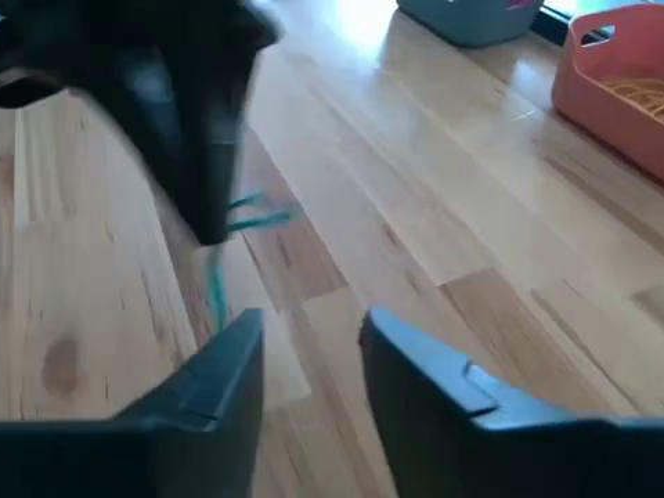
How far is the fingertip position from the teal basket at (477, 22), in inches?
16.2 in.
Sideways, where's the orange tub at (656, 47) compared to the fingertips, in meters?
Right 0.287 m.
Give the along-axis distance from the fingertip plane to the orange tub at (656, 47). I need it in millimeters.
288 mm.
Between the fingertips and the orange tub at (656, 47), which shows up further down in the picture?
The fingertips.
